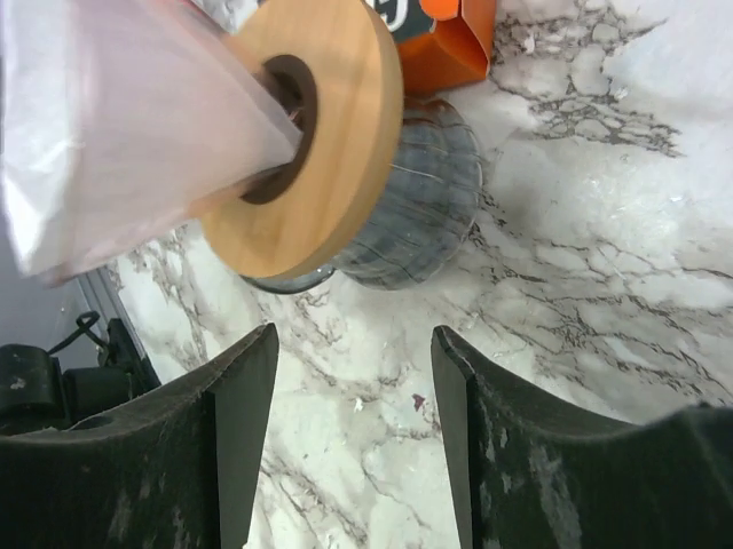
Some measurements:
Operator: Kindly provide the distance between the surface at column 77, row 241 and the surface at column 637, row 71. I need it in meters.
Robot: Roughly 0.219 m
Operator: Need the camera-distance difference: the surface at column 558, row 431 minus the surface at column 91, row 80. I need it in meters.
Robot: Roughly -0.032 m
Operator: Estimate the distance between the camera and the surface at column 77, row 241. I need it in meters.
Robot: Roughly 0.110 m
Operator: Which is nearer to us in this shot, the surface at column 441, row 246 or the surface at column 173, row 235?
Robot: The surface at column 441, row 246
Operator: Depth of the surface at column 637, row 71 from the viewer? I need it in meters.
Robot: Roughly 0.191 m
